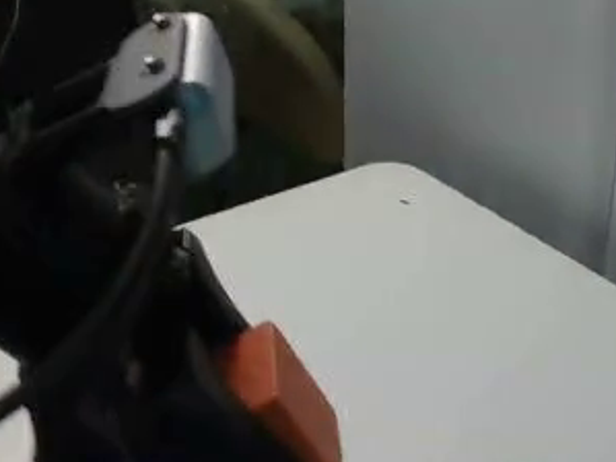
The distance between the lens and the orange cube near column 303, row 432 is 0.423 m.
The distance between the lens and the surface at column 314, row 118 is 1.917 m.
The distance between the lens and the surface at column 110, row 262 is 0.391 m.
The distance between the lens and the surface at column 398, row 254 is 1.053 m.
